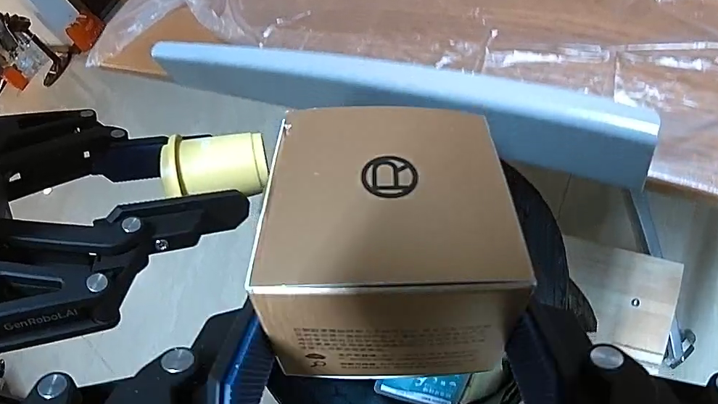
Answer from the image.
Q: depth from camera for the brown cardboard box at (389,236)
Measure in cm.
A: Its depth is about 8.9 cm.
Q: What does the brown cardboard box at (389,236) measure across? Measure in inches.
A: About 2.2 in across.
